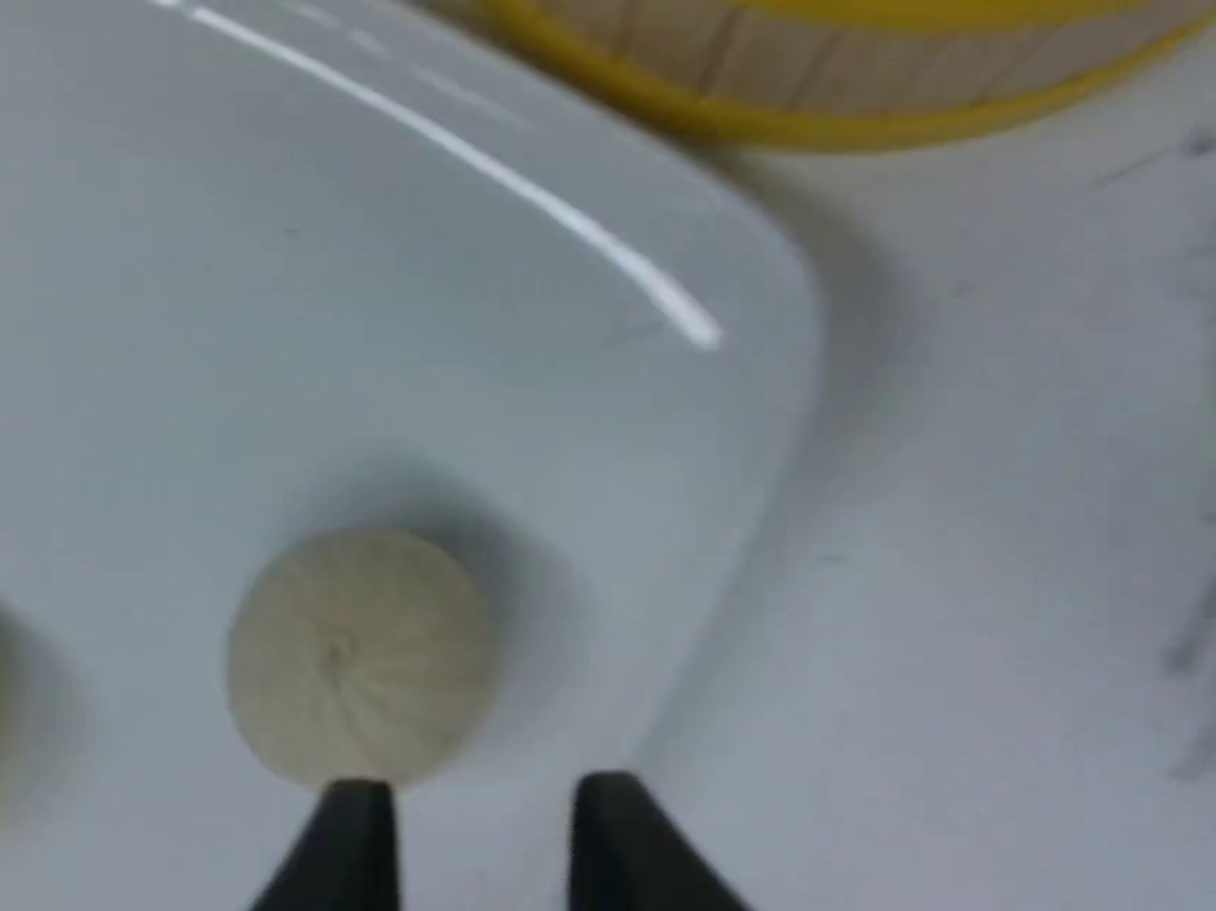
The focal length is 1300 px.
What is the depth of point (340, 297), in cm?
27.0
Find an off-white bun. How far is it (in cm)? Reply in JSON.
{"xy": [361, 656], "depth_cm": 22.8}
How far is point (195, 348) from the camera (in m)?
0.27
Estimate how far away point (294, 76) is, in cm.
26.7
